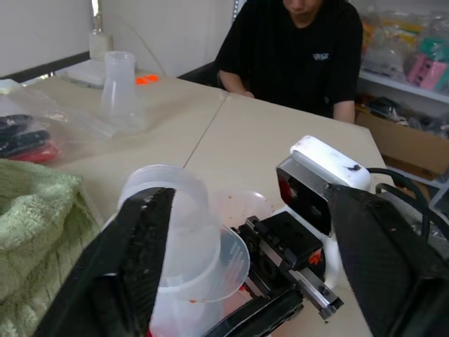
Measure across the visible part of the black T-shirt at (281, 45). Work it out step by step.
Physical span ≈ 47.7 cm
Edges: (229, 32), (359, 65)
Span in the image = √((359 - 229)² + (65 - 32)²) = 134 px
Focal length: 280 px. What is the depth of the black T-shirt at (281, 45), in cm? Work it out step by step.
Depth = focal length · physical span / span in the image = 280 · 47.7 / 134 = 99.7 cm
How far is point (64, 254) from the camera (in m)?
0.275
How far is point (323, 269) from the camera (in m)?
0.182
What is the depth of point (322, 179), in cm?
15.3
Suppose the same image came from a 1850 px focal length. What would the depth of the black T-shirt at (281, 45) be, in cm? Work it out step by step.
Depth = focal length · physical span / span in the image = 1850 · 47.7 / 134 = 658.5 cm
